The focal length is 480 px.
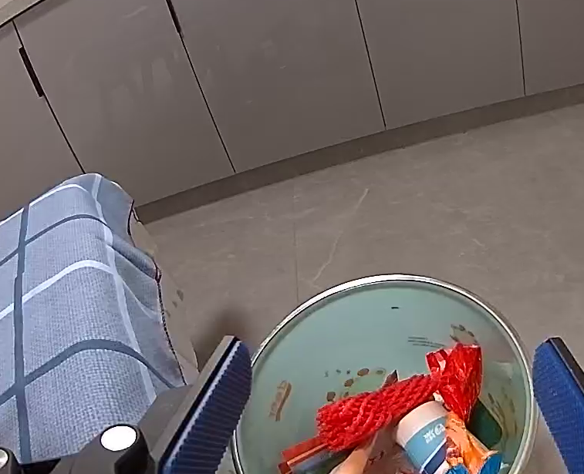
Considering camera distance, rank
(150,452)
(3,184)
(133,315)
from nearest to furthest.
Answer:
1. (150,452)
2. (133,315)
3. (3,184)

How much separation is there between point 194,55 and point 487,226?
0.798 meters

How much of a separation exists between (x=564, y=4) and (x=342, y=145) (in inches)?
28.46

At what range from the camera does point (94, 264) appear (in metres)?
0.383

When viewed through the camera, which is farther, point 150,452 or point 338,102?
point 338,102

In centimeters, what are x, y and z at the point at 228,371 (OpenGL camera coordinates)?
(-1.5, -2.9, -10.1)

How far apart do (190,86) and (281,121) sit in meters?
0.255

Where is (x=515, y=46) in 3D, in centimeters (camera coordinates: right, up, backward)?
(56.7, 50.4, -107.1)

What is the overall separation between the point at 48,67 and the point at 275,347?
1.093 meters

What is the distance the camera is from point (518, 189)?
1002mm

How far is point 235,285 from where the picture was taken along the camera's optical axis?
3.559 ft

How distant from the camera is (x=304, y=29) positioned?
3.479 ft

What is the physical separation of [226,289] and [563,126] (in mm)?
983

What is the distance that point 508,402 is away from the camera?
336mm

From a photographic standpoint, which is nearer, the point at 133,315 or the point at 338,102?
the point at 133,315

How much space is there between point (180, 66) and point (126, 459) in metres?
1.162

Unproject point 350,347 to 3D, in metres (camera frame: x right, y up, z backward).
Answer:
(0.051, -0.101, -0.421)

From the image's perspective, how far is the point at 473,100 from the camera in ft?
3.852

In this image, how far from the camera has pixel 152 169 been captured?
4.231 feet

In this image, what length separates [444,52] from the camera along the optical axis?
3.589 feet

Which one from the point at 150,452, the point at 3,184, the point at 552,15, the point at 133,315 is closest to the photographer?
the point at 150,452

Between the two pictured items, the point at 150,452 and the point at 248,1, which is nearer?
the point at 150,452

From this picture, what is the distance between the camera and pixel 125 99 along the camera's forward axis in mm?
1156
